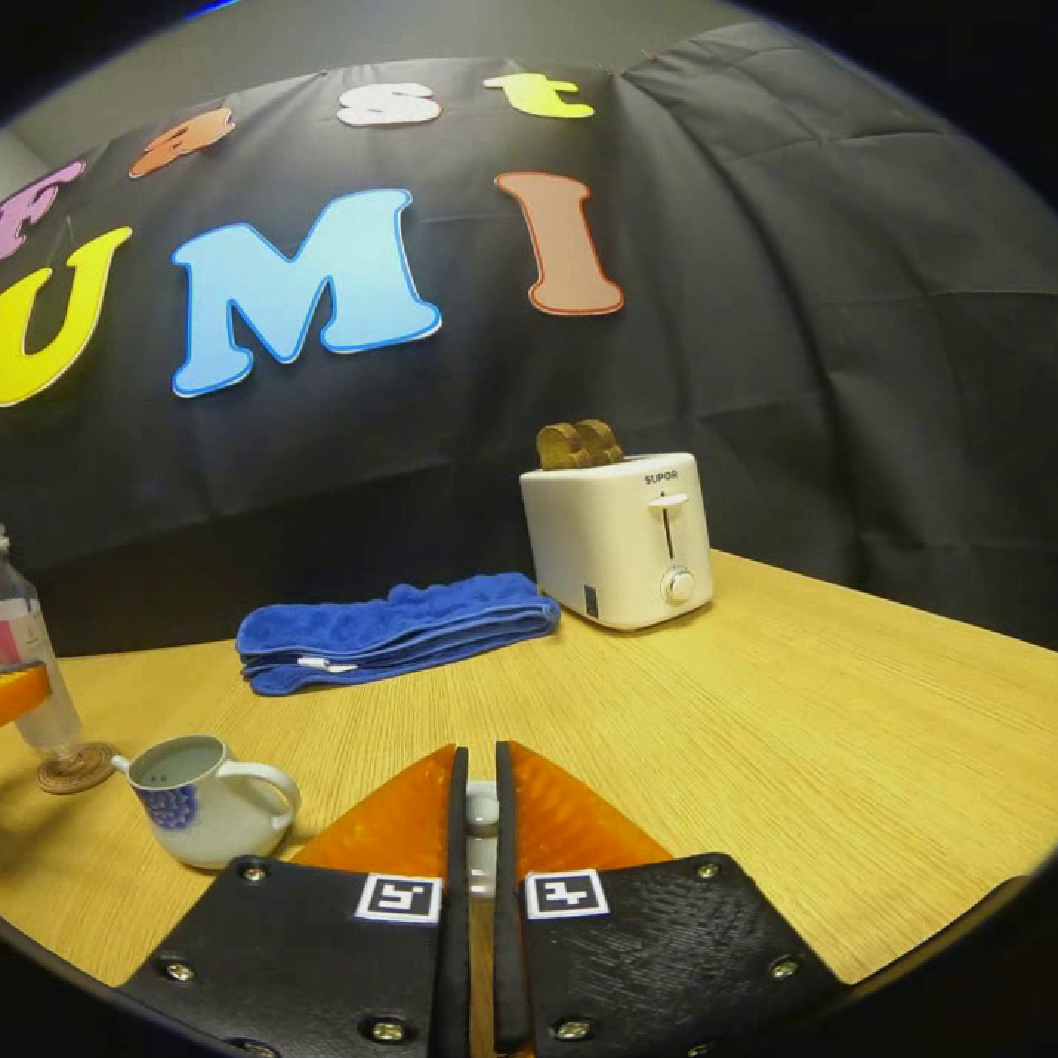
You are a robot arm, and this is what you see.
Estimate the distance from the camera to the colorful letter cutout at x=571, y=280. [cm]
59.5 centimetres
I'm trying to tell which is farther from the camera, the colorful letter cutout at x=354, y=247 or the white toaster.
the colorful letter cutout
